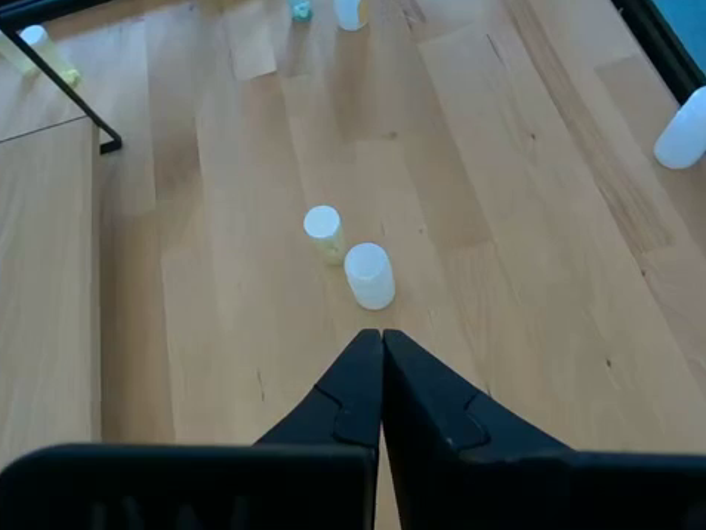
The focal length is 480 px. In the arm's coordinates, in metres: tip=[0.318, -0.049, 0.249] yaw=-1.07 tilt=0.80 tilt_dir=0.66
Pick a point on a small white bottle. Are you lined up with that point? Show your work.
Small white bottle: pixel (703, 119)
Spot straight below the gripper: (412, 448)
Gap right in the picture ≈ 0.223 m
Gap up in the picture ≈ 0.212 m
Picture right, in the arm's axes = (cos(yaw), sin(yaw)) = (cos(-1.07), sin(-1.07)) = (0.480, -0.877)
Picture up, in the arm's axes = (-sin(yaw), cos(yaw)) = (0.877, 0.480)
Move = gap right * picture right + gap up * picture up = 0.223 * (0.480, -0.877) + 0.212 * (0.877, 0.480) = (0.293, -0.094) m
New position = tip + move = (0.318, -0.049) + (0.293, -0.094) = (0.611, -0.143) m
Length of the move = sqrt(0.293^2 + (-0.094)^2) = 0.308 m
Lined up (within 0.02 m)? 0.308 >= 0.02, so no
